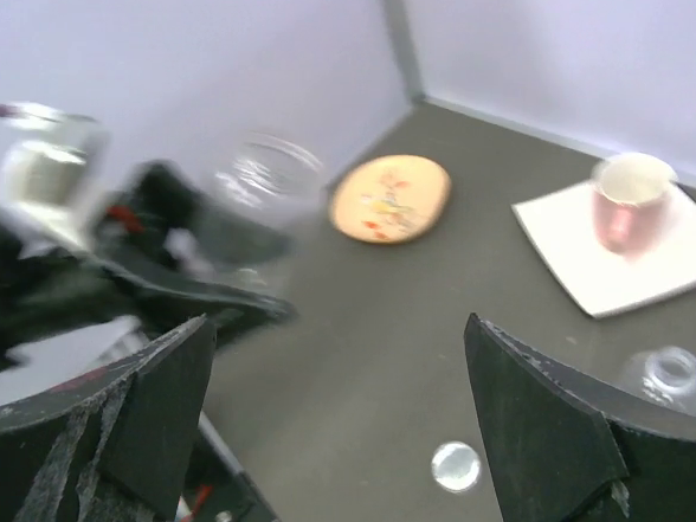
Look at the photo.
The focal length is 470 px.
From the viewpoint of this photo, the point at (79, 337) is 75.8 centimetres away.
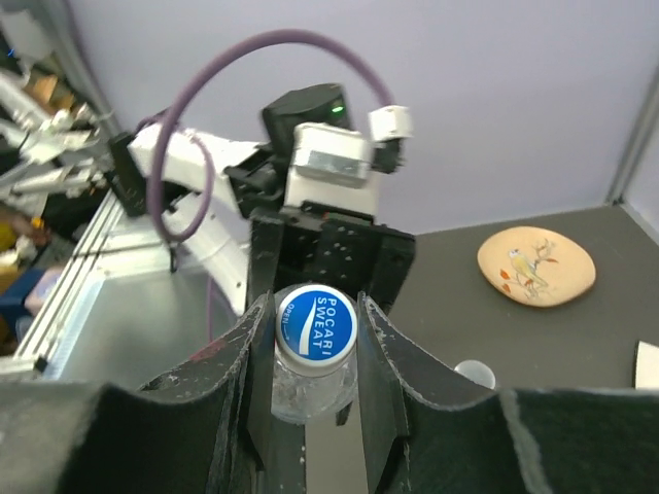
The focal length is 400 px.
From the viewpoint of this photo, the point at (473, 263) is 81.1 centimetres away.
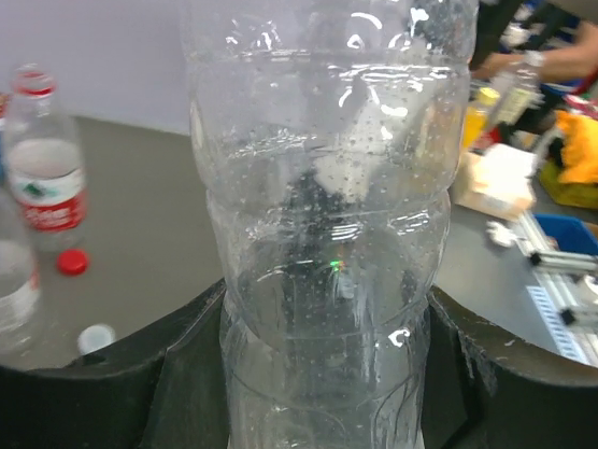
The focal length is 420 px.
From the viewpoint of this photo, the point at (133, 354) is 8.0 centimetres away.
